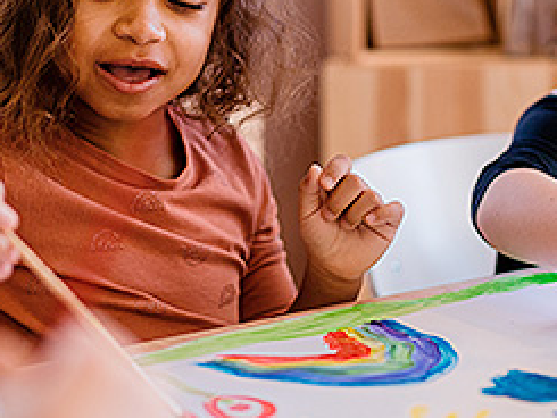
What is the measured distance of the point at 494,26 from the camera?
7.91 ft

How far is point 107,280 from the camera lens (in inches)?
44.7

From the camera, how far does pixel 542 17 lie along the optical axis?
8.50 ft

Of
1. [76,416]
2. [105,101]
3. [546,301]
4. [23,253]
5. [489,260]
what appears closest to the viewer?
[76,416]

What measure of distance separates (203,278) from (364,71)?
101cm

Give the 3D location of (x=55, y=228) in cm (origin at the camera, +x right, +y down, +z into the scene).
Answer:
(-19, 2, 113)

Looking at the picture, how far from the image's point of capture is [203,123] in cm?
132

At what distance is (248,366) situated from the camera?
2.67 ft

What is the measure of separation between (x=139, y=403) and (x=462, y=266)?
89 cm

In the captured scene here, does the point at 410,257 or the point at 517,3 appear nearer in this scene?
the point at 410,257

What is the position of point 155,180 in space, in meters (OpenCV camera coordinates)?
(-0.11, -0.03, 1.20)

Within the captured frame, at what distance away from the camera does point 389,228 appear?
43.9 inches

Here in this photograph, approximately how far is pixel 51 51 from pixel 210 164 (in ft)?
0.72

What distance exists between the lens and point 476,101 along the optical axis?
2.09 m

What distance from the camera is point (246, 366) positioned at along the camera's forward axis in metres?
0.82

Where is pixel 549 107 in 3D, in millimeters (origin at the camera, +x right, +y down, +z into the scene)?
(274, -103, 1290)

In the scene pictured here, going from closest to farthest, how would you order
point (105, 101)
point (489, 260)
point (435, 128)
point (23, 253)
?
1. point (23, 253)
2. point (105, 101)
3. point (489, 260)
4. point (435, 128)

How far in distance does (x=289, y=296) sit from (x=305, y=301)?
10cm

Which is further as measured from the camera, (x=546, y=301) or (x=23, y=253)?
(x=546, y=301)

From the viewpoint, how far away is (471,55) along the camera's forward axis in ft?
7.50

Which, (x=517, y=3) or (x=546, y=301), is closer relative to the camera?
(x=546, y=301)

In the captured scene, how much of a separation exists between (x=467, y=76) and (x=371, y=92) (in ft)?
0.54

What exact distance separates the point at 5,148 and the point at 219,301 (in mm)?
238
